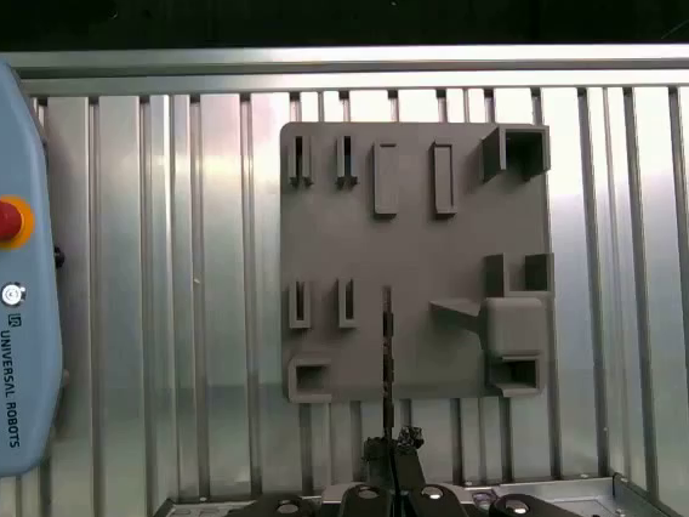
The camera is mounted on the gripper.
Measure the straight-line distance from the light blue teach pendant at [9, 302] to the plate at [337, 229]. 0.232 m.
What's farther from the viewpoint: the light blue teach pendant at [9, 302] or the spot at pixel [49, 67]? The spot at pixel [49, 67].
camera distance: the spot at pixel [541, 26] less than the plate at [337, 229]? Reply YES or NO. NO.
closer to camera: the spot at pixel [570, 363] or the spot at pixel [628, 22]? The spot at pixel [570, 363].
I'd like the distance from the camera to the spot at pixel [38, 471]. 0.363 m.
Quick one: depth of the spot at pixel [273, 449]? 0.369 m.
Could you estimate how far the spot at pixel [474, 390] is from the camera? 0.371 m.
